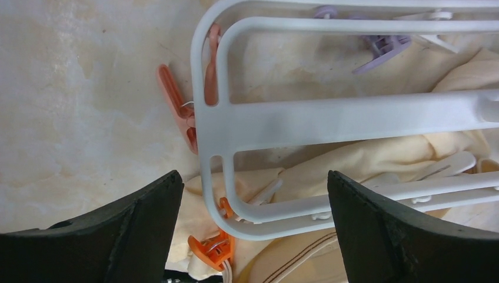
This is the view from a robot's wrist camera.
Does the orange clip @ (213, 250) appear on the right-hand side relative to the gripper?

No

How far back from the lens is the orange clip @ (213, 250), in centimetres? A rough figure will do. Tell me briefly.

Approximately 17 centimetres.

